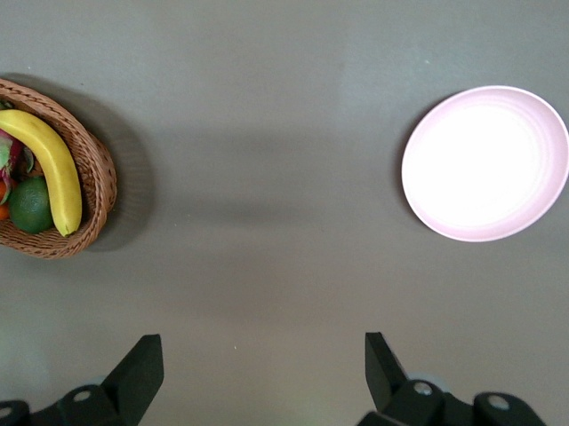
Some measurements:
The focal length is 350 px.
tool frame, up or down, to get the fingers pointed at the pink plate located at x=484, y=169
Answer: Up
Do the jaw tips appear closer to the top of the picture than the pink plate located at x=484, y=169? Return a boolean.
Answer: False
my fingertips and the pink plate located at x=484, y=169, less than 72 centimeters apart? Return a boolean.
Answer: True
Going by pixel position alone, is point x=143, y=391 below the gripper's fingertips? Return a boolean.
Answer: True
